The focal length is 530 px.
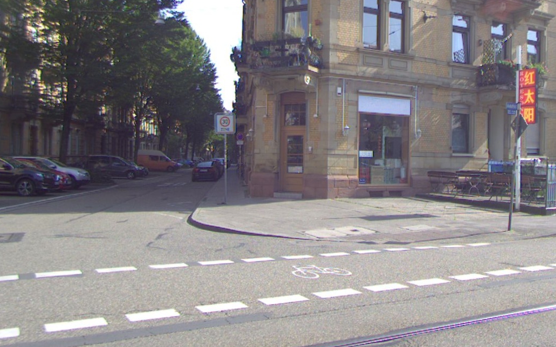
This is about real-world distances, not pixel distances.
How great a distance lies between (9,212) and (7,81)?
22621mm

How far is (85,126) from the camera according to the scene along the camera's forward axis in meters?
51.9

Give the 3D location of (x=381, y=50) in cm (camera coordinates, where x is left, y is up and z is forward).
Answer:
(-392, 446, 1966)

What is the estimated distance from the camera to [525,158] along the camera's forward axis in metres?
22.3

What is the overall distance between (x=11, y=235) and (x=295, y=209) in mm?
7136

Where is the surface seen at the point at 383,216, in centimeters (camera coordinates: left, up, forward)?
(-270, -105, 1349)

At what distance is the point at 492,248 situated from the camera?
915cm

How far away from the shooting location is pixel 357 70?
62.6 ft

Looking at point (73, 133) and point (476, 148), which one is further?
point (73, 133)

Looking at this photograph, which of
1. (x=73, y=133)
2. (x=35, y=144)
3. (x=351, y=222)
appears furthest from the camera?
(x=73, y=133)

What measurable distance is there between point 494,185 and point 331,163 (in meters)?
7.74

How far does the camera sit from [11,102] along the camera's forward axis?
34211 mm

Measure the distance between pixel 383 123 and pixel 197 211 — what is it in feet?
29.1

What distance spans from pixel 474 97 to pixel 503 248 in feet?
47.2

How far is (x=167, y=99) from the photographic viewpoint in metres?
53.7

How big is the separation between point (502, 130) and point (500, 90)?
1.73 m

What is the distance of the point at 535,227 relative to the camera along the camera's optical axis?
11.8 meters

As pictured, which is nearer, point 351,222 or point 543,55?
point 351,222

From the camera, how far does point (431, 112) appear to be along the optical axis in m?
21.1

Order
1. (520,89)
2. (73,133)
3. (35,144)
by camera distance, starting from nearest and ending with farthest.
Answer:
1. (520,89)
2. (35,144)
3. (73,133)

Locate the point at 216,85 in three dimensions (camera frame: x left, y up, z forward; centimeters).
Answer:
(786, 1100, 6918)

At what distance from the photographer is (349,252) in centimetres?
862

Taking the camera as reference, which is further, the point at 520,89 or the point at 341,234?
the point at 520,89
